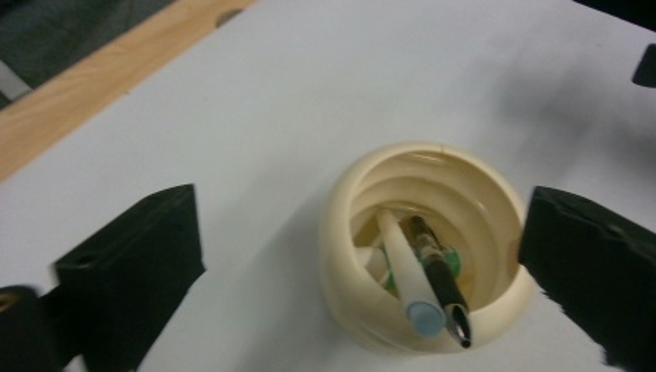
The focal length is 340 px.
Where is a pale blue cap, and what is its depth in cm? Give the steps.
Position in the image: (427, 316)
Edge pixels: (412, 304), (438, 331)
Size in the image = sqrt((438 - 412)^2 + (331 - 304)^2) = 37 px
Physical size ≈ 1.2 cm
Distance = focal length * physical size / size in the image = 340 * 1.2 / 37 = 11.0 cm
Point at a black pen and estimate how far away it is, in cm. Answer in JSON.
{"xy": [427, 245], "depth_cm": 17.5}
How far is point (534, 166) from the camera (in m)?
0.282
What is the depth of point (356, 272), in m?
0.141
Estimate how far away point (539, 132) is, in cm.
29.9
